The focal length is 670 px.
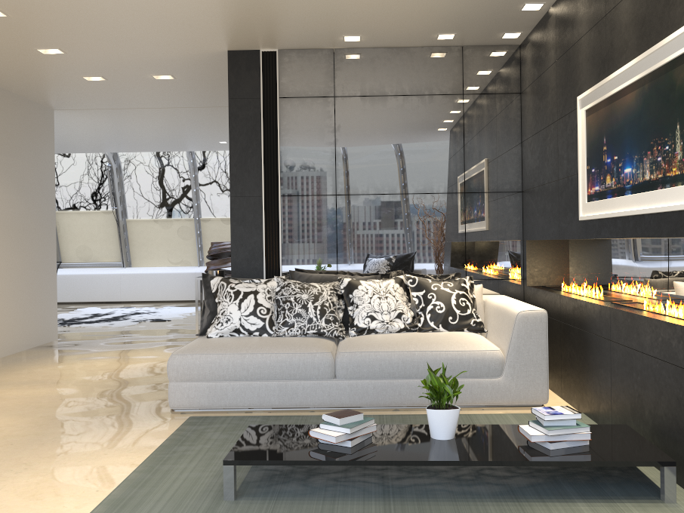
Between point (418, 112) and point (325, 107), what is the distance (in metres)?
0.83

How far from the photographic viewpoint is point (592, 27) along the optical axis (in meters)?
4.09

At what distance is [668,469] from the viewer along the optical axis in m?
2.89

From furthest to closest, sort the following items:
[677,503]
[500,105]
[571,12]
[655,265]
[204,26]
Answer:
[500,105] → [204,26] → [571,12] → [655,265] → [677,503]

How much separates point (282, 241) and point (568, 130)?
262 cm

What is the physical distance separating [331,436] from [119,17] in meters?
3.67

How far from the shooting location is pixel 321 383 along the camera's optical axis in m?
4.60

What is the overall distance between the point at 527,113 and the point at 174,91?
3.99 m

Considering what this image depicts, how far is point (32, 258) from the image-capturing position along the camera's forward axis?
7.87 m

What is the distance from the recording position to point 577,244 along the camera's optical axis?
18.3ft

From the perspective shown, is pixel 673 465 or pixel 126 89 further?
pixel 126 89

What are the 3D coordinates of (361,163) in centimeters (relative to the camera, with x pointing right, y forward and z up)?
(17, 595, 83)

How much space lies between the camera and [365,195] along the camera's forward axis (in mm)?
5956

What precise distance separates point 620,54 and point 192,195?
1079 centimetres

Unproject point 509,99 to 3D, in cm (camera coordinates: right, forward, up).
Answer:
(149, 591, 139)

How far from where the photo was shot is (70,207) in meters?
13.9

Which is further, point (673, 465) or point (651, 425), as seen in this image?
point (651, 425)

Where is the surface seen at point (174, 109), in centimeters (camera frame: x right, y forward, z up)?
(-214, 854, 187)

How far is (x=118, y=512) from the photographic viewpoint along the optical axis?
2916 millimetres

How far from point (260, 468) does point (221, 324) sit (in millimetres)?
1841

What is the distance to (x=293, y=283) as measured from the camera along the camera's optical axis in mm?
5291

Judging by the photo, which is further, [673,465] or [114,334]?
[114,334]

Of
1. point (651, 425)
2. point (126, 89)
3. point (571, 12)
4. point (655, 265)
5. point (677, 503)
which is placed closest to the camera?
point (677, 503)
